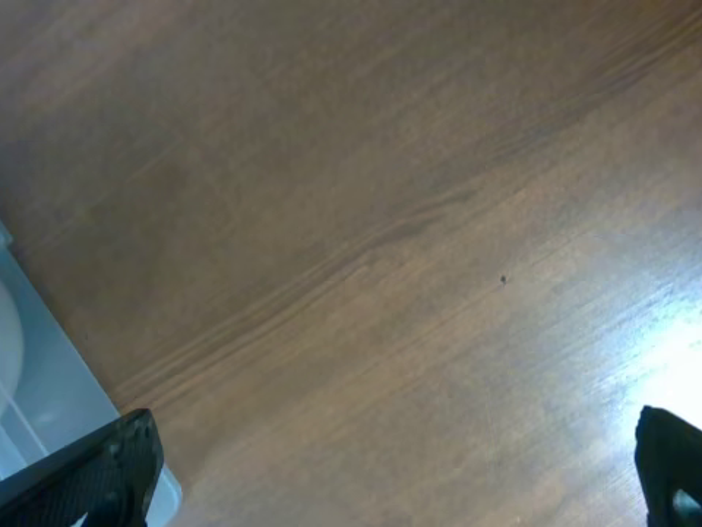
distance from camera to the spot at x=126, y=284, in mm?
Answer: ~427 millimeters
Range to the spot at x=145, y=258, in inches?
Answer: ~16.7 inches
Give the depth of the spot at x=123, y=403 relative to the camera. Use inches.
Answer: ~16.8 inches
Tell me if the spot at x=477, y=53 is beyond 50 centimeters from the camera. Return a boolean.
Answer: false
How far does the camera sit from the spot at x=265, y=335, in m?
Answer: ~0.407 meters
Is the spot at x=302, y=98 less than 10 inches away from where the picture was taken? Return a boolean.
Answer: false
